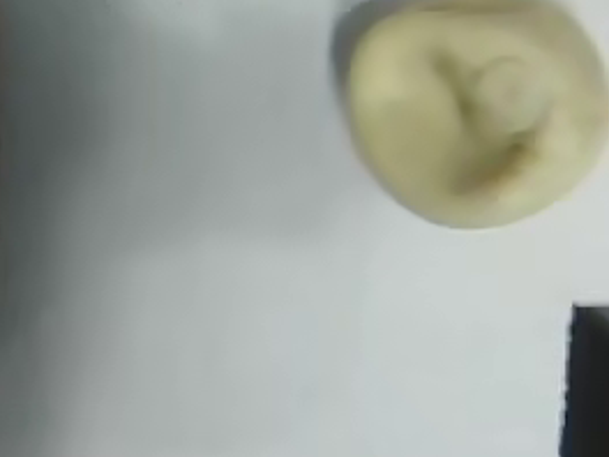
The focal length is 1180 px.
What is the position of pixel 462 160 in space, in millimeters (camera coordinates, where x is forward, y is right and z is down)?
(307, 40, -18)

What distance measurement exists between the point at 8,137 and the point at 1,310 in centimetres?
5.0

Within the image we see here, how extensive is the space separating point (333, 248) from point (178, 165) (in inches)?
1.93

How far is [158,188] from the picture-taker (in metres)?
0.332

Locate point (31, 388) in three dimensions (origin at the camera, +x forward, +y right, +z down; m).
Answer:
(0.343, -0.079, 0.046)

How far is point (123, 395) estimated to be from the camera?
1.111ft

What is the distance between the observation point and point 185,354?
0.334 meters

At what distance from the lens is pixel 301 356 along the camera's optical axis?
0.329 m

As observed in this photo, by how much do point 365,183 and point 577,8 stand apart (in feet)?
0.236

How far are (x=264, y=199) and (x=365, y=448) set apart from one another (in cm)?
7.1

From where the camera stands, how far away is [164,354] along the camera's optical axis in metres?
0.335

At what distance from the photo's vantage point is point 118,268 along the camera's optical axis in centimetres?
33.6

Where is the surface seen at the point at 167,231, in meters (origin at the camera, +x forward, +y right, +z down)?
(0.333, -0.039, 0.001)

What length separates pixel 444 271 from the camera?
1.054 ft

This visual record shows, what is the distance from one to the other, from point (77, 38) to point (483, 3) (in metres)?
0.115

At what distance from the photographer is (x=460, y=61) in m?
0.306

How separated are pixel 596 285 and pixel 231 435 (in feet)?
0.345

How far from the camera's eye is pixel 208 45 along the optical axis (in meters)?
0.328
